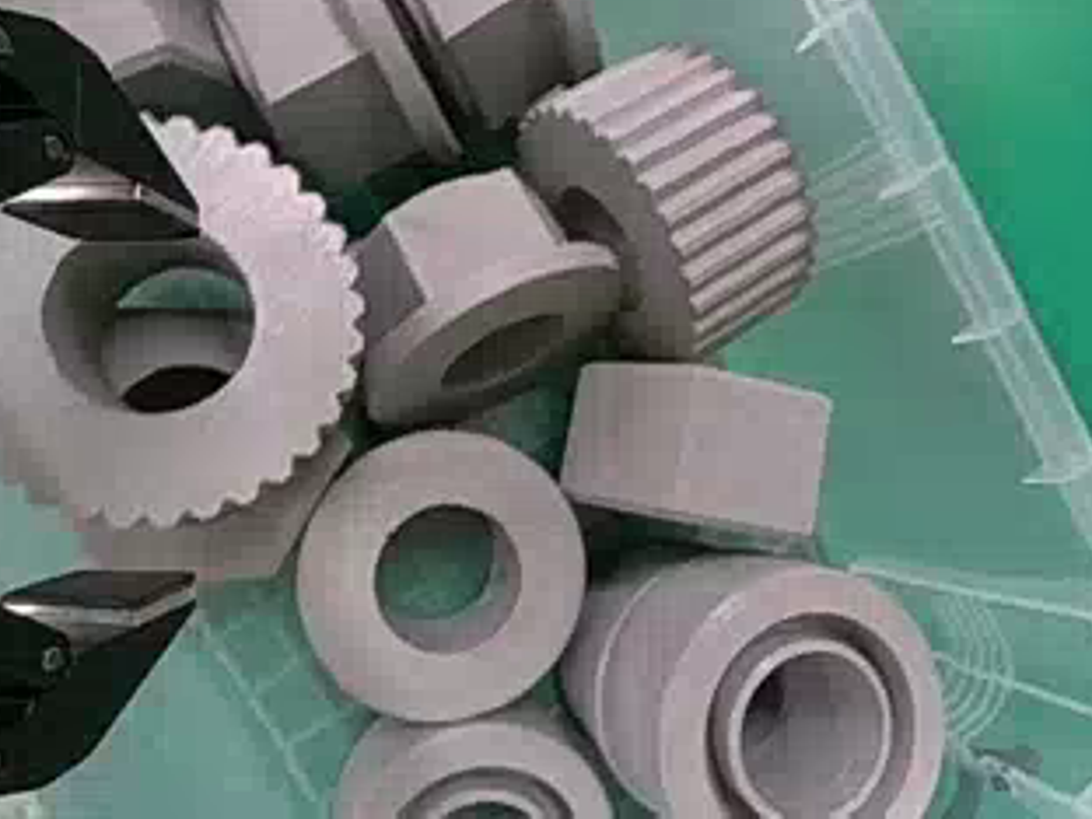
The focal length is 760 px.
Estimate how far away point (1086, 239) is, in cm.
40.4
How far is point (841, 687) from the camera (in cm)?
24.7
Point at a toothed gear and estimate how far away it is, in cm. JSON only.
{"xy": [656, 152], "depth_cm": 21.9}
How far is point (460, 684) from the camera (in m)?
0.252
